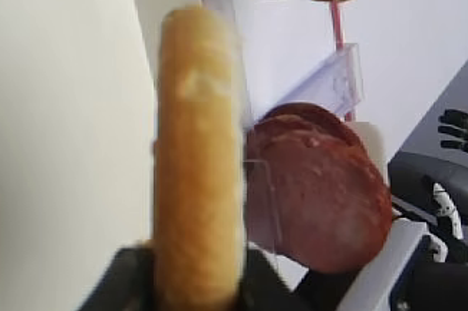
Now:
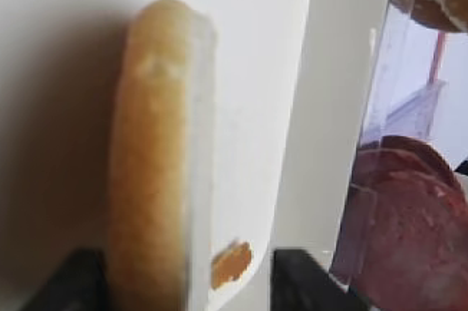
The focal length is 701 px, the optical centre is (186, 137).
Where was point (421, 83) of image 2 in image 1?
[330, 51]
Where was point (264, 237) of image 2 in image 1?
hidden
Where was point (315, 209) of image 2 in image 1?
hidden
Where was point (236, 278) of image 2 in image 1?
hidden
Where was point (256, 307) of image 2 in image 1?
hidden
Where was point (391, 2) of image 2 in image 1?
out of view
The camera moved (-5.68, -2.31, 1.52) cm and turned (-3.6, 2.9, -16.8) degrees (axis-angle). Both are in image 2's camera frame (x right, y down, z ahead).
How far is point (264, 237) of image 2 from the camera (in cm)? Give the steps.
Same point in image 1: hidden, so can't triangulate
Depth by eye ≈ 27.4 cm
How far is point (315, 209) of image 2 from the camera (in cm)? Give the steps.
Same point in image 1: hidden, so can't triangulate
Depth by eye ≈ 26.8 cm
